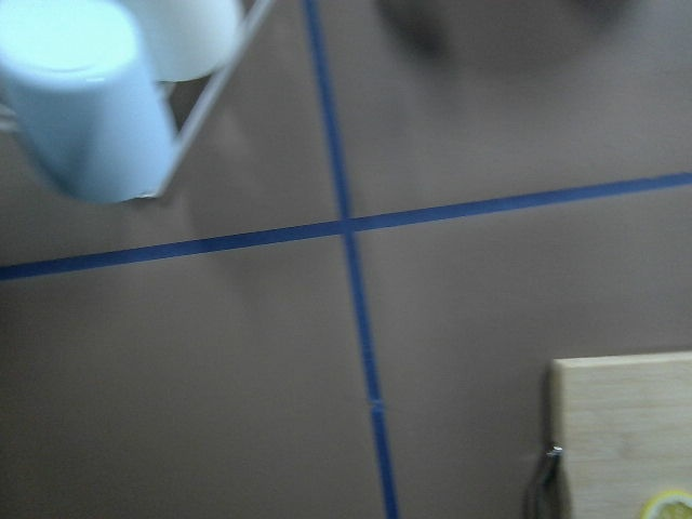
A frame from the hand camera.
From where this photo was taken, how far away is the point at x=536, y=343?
~38.2 centimetres.

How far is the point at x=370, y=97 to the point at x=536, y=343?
~22.2 centimetres.

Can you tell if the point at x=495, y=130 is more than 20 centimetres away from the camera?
Yes.

